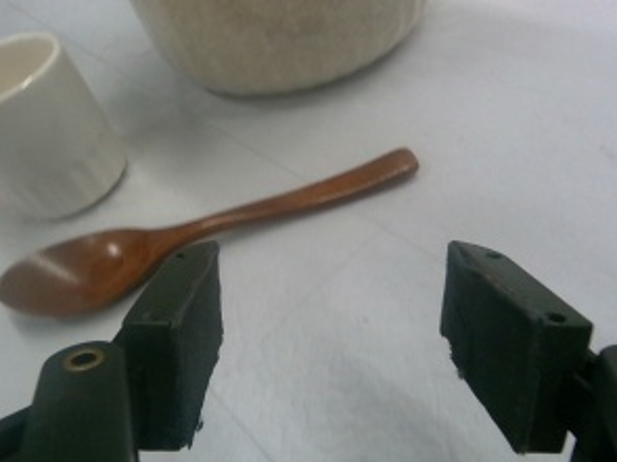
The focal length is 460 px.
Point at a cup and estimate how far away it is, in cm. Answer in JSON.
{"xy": [11, 103], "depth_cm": 18.1}
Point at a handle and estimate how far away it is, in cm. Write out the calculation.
Pixel: (390, 168)
Opposite edges: (186, 239), (415, 159)
Apparent size = √((415 − 186)² + (239 − 159)²) = 243 px
Physical size ≈ 10.7 cm
Depth = focal length × physical size ÷ apparent size = 460 × 10.7 ÷ 243 = 20.3 cm
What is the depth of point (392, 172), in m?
0.198
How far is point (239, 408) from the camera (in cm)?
15.4
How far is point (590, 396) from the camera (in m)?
0.066
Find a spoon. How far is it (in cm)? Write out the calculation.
Pixel: (78, 274)
Opposite edges: (3, 301), (416, 163)
Apparent size = √((416 − 3)² + (301 − 163)²) = 435 px
Physical size ≈ 18.8 cm
Depth = focal length × physical size ÷ apparent size = 460 × 18.8 ÷ 435 = 19.9 cm
